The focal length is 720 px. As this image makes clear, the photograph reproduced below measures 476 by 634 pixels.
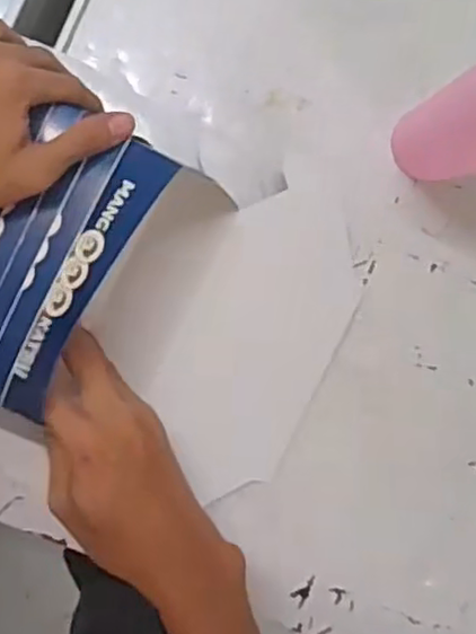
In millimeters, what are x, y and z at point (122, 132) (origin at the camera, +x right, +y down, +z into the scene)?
(-66, -106, 396)

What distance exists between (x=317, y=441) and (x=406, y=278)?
14.4cm

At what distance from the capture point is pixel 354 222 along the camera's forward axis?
1.805ft

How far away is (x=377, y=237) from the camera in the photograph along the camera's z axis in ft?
1.857

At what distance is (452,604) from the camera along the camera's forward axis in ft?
1.971

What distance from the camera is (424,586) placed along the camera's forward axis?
23.33 inches

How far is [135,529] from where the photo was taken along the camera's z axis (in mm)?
419

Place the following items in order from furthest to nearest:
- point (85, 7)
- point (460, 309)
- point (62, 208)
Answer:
point (460, 309) → point (85, 7) → point (62, 208)

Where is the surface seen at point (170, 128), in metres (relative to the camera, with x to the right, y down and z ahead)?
(-0.052, -0.146, 0.532)

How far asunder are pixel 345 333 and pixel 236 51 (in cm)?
23.6

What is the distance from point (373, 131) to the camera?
55.3 centimetres

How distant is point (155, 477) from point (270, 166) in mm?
245

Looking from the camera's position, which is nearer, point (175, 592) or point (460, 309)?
point (175, 592)

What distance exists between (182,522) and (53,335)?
0.130 m

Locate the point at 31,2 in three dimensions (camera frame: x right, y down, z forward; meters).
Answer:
(-0.160, -0.244, 0.522)

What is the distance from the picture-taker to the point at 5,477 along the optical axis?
530 millimetres

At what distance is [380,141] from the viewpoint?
55.6 centimetres

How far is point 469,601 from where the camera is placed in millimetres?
603

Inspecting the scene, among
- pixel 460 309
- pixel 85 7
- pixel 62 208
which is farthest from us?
pixel 460 309

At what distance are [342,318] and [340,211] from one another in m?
0.081

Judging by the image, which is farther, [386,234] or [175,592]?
[386,234]

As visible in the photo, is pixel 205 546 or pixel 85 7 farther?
pixel 85 7

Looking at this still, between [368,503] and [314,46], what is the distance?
35.7 cm
